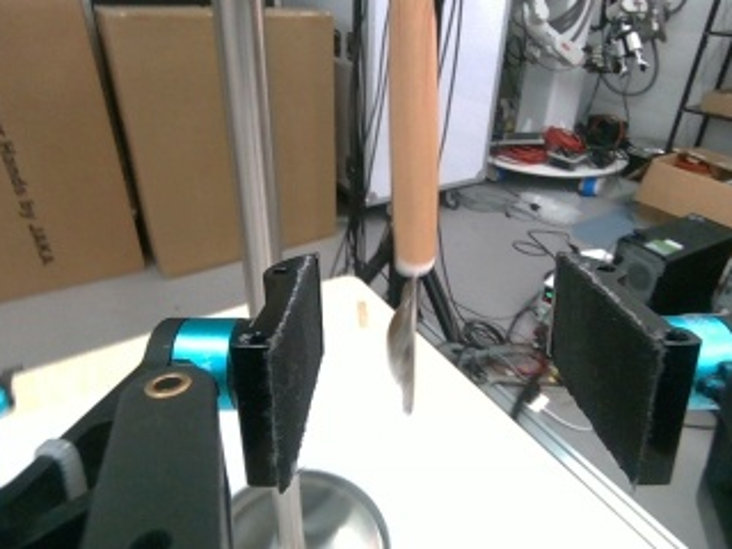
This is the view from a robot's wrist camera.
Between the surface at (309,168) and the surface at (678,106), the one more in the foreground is the surface at (309,168).
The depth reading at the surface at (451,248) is 212 centimetres.
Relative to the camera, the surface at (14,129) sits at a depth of 149 centimetres.
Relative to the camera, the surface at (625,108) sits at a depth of 303 centimetres.
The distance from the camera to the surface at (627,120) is 303 centimetres.
